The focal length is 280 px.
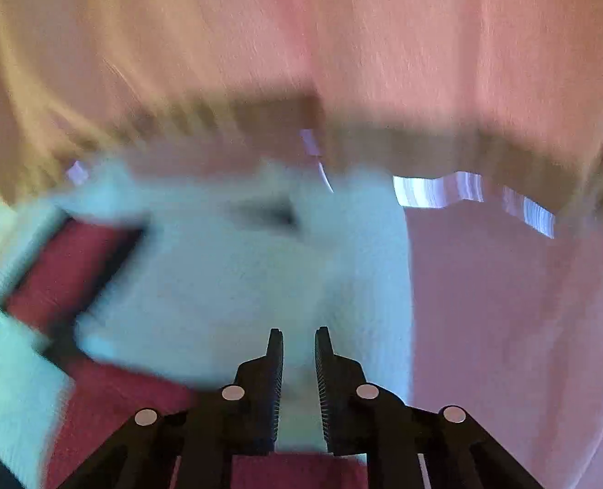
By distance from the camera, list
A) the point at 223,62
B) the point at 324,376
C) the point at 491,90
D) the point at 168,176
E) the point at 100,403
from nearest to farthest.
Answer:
the point at 324,376, the point at 100,403, the point at 491,90, the point at 223,62, the point at 168,176

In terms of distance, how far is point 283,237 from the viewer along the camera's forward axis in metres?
0.20

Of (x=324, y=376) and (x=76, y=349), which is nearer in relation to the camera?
(x=324, y=376)

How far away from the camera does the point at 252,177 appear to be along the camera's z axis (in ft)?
0.82

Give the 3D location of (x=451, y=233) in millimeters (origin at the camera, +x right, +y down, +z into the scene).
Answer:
(114, -10, 195)

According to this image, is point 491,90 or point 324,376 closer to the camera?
point 324,376

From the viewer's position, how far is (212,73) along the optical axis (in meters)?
0.24

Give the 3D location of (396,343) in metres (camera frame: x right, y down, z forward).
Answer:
(0.054, 0.056, 0.148)

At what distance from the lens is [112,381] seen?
0.14 m

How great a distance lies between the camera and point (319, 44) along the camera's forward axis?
0.545ft

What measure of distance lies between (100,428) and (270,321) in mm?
138

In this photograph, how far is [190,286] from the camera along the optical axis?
0.18m

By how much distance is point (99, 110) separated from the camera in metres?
0.27

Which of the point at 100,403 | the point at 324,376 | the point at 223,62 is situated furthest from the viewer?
the point at 223,62

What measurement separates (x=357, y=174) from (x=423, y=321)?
5.33 inches

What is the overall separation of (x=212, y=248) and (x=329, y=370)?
0.462 feet

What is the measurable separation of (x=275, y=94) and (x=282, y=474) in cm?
30.5

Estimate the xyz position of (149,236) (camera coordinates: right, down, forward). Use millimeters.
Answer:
(-130, -9, 219)

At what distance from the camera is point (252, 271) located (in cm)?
18.5

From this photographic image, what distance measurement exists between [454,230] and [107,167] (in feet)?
1.36

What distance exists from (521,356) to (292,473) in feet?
0.50

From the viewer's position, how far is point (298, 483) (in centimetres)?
10.2

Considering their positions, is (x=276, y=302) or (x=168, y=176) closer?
(x=276, y=302)
